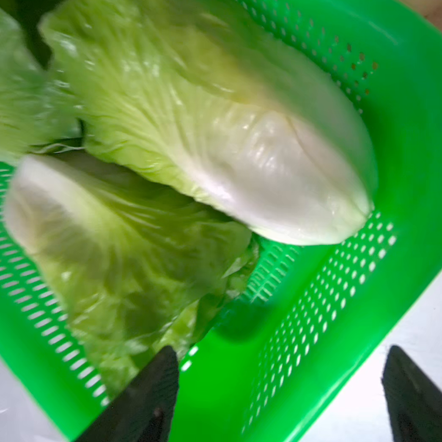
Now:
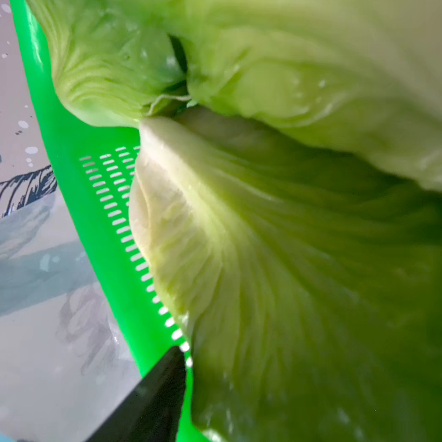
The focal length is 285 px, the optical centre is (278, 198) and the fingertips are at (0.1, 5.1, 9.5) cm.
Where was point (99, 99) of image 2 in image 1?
out of view
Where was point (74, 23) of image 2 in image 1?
[0, 92]
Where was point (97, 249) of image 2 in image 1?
out of view
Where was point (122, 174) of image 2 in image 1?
out of view
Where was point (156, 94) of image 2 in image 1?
[51, 141]
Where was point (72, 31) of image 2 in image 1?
out of view
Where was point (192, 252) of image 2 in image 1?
[72, 239]
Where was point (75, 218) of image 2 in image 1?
out of view
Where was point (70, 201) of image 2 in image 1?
out of view
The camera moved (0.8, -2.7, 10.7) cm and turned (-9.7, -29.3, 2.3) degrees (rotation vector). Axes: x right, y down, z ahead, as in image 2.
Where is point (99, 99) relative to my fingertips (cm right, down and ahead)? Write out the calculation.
Same point in image 1: out of view, so can't triangulate
Estimated depth ≈ 12.1 cm
Right of the camera ≈ -7.6 cm
Down from the camera ≈ -3.9 cm
Offset = (right, down, depth) - fingertips = (-7.6, -3.9, 12.1) - (0.1, 5.1, 9.5) = (-7.7, -9.0, 2.6) cm
Between the fingers? no
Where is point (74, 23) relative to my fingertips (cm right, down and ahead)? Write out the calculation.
Same point in image 1: (0, 92)
Lens distortion: small
With the camera's turn undone = (0, 92) rotated by (9.7, 29.3, -2.3) degrees = (190, 77)
Disparity in x = 190 - 74 = 116 px
Pixels from centre = 190 - 278 = -88 px
Depth = (focal length * move right - pixels from centre * move ahead) / disparity = (285 * 0.8 - (-88) * 10.7) / 116 = (228 - (-941.6)) / 116 = 1169.6 / 116 = 10.1 cm
Right of the camera ≈ -7.3 cm
Down from the camera ≈ -5.8 cm
Offset = (right, down, depth) - fingertips = (-7.3, -5.8, 10.1) - (0.1, 5.1, 9.5) = (-7.4, -10.9, 0.6) cm
Between the fingers? no
